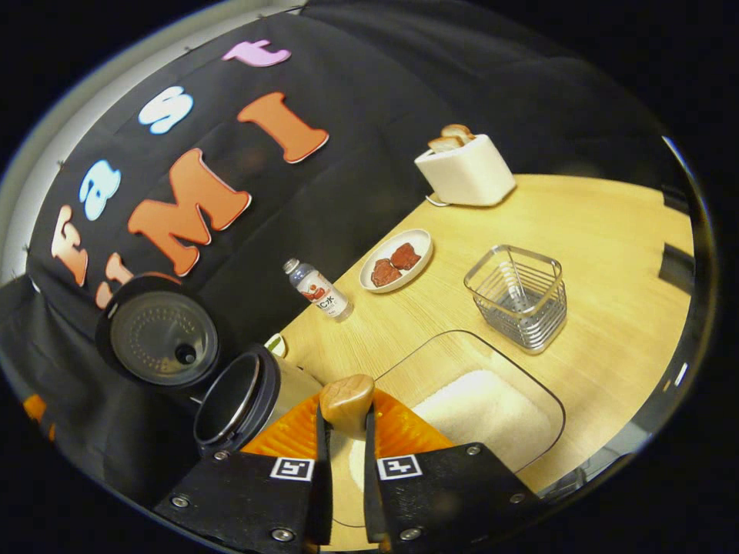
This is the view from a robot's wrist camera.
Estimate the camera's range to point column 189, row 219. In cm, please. It's about 59.1 cm away.
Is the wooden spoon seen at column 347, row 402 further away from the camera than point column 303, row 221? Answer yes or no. No
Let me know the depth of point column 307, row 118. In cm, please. About 60.5 cm.
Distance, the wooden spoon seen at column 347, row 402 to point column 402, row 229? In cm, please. They're about 71.6 cm apart.
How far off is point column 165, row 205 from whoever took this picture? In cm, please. Looks like 53.9 cm.
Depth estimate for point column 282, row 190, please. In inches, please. The depth is 26.4 in.
